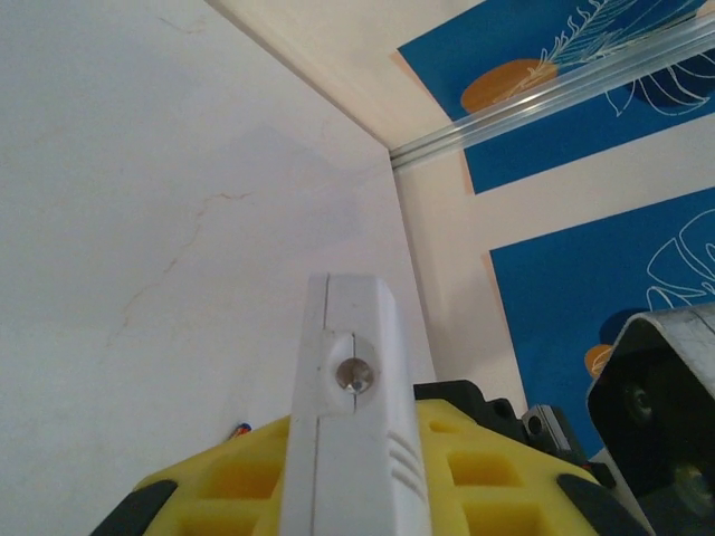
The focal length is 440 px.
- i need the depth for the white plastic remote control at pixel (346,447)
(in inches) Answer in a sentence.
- The white plastic remote control at pixel (346,447) has a depth from the camera of 2.1 inches.
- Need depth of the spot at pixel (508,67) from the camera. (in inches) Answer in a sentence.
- The camera sees the spot at pixel (508,67) at a depth of 27.5 inches.
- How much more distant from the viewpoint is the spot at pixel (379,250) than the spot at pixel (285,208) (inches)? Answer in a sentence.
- The additional distance from the camera to the spot at pixel (379,250), beyond the spot at pixel (285,208), is 7.6 inches.
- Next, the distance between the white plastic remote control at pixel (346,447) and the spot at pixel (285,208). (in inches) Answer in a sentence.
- The distance from the white plastic remote control at pixel (346,447) to the spot at pixel (285,208) is 17.8 inches.
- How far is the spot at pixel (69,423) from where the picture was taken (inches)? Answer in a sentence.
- The distance between the lens and the spot at pixel (69,423) is 9.7 inches.
